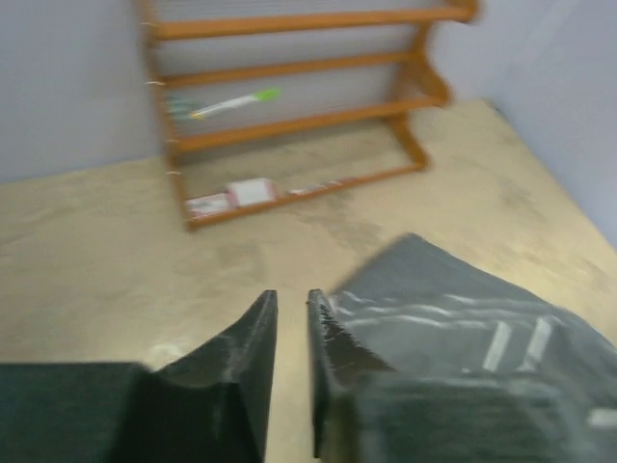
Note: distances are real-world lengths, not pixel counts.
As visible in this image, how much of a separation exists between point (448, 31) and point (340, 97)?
24.8cm

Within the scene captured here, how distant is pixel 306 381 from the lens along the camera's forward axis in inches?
21.00

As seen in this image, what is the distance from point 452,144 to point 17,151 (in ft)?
2.726

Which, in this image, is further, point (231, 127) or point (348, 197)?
point (348, 197)

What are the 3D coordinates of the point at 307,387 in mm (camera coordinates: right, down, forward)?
(-9, 215, 529)

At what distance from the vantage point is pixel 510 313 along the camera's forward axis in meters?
0.642

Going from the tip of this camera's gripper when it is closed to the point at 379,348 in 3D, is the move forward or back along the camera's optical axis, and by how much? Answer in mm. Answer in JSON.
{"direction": "forward", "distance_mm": 367}

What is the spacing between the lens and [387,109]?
63.9 centimetres

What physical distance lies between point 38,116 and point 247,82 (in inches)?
12.07

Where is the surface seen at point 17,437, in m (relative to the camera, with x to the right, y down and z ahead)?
(-0.023, 0.016, 0.029)

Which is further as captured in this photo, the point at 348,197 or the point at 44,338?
the point at 348,197

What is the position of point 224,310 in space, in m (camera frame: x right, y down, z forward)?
(-0.134, 0.113, 0.562)

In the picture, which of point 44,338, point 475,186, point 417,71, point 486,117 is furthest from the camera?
point 486,117

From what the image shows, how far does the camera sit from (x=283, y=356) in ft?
1.787

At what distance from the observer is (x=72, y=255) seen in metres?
0.556

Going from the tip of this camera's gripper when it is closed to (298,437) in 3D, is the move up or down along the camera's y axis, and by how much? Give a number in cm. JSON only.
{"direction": "down", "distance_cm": 24.4}

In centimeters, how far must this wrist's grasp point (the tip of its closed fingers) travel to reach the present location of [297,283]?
46.3

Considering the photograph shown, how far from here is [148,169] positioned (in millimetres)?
660

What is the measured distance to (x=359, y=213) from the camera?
2.310 feet

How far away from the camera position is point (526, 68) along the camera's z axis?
90.8cm

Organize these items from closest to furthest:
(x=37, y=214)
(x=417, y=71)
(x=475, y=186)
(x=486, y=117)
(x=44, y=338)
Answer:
(x=44, y=338), (x=37, y=214), (x=417, y=71), (x=475, y=186), (x=486, y=117)

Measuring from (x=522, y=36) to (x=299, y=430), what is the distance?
3.063 feet

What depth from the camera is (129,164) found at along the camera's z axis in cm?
65.7

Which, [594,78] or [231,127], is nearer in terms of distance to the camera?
[231,127]

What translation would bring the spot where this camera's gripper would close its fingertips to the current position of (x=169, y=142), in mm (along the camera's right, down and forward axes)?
(-181, -146, 341)

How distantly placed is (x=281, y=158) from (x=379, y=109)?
0.689ft

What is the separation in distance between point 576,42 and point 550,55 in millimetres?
55
